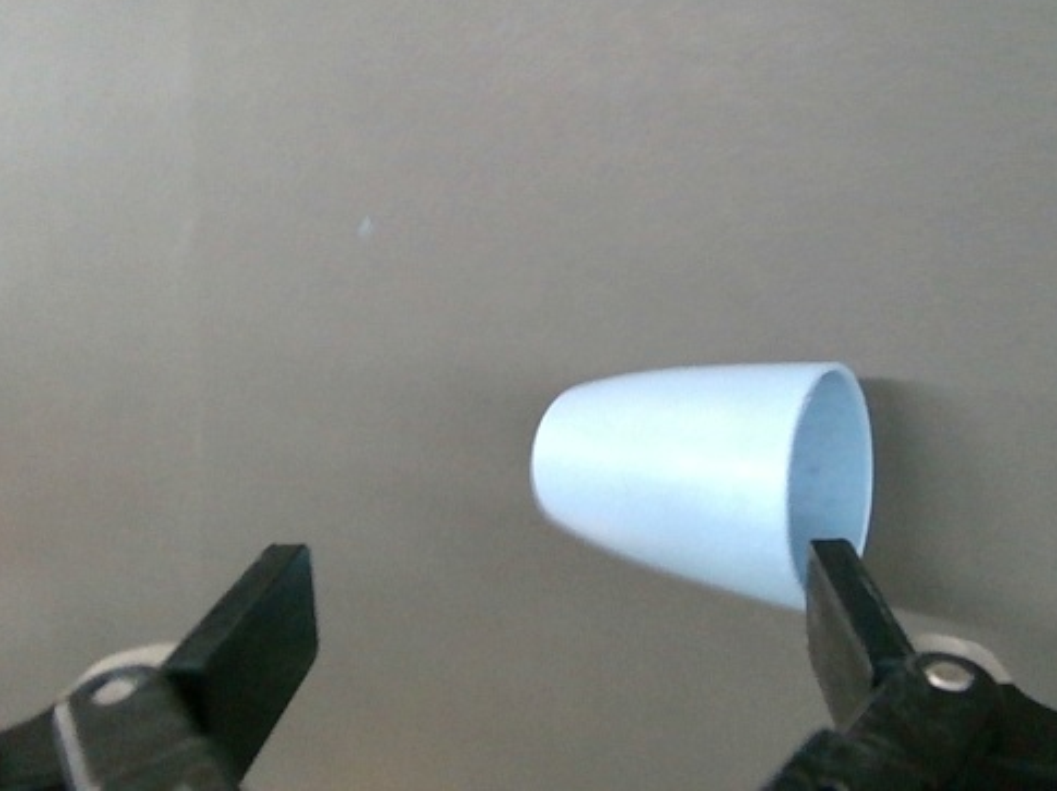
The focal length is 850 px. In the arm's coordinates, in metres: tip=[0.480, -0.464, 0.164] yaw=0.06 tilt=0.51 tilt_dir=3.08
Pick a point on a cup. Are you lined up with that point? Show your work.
Cup: at (696, 473)
Going straight down, the gripper lands at: (738, 479)
Gap right in the image ≈ -0.014 m
Gap up in the image ≈ 0.000 m
Image right, in the arm's axes = (cos(yaw), sin(yaw)) = (cos(0.06), sin(0.06)) = (0.998, 0.060)
Image up, in the arm's axes = (-sin(yaw), cos(yaw)) = (-0.060, 0.998)
Move = gap right * image right + gap up * image up = -0.014 * (0.998, 0.060) + 0.000 * (-0.060, 0.998) = (-0.014, -0.001) m
Target = tip + move = (0.480, -0.464) + (-0.014, -0.001) = (0.466, -0.465) m
Length of the move = sqrt((-0.014)^2 + (-0.001)^2) = 0.014 m
Lined up (within 0.02 m)? 0.014 < 0.02, so yes
